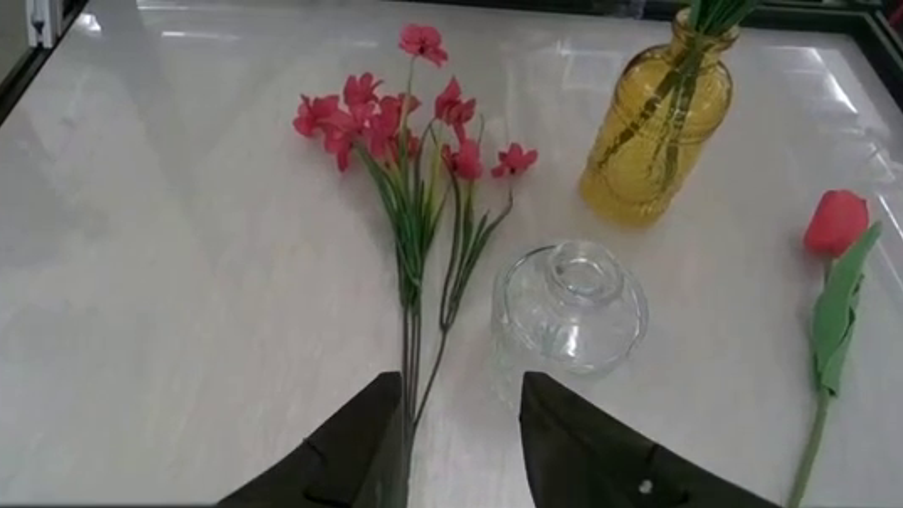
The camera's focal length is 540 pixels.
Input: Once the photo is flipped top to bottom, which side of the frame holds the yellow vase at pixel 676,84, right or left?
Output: Right.
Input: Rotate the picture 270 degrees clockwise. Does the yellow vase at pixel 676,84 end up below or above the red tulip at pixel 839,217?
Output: Below.
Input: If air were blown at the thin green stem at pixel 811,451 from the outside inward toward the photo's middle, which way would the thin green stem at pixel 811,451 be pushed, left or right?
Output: Left.
